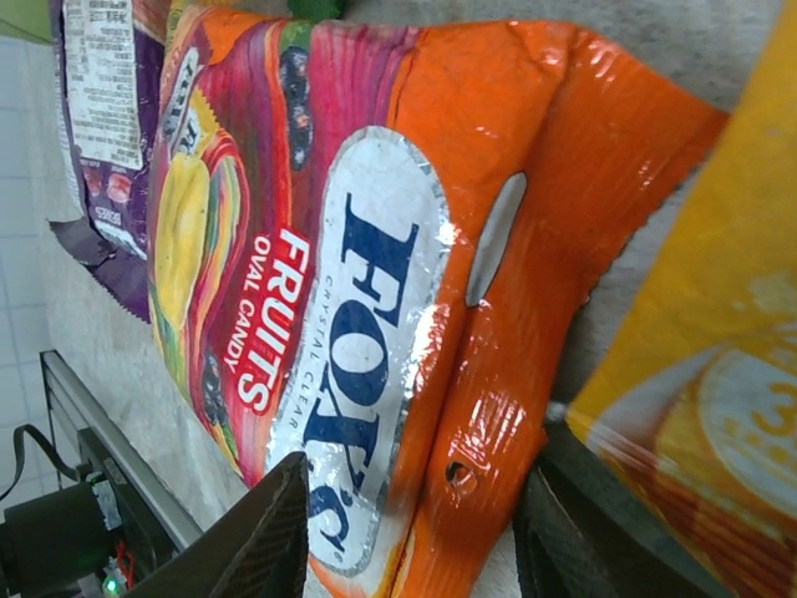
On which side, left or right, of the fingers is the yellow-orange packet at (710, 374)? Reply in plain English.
The side of the gripper that the yellow-orange packet at (710, 374) is on is the right.

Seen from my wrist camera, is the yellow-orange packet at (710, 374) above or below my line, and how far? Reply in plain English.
In the tool frame, the up-or-down offset from the tool line to the yellow-orange packet at (710, 374) is 4.2 centimetres up.

